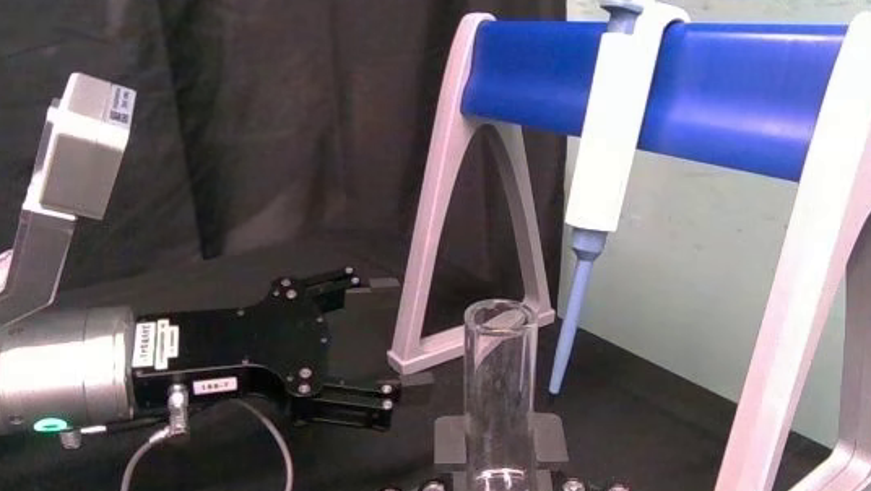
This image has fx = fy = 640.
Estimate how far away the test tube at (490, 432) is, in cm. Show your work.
Real size ≈ 1.4 cm
Edges: (467, 433), (530, 432)
Size in the image = sqrt((530 - 467)^2 + (433 - 432)^2) = 63 px
Distance from the camera = focal length * real size / size in the image = 640 * 1.4 / 63 = 14.2 cm
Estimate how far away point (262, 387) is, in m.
0.33
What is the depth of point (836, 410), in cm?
71.8
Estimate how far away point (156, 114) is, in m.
0.67
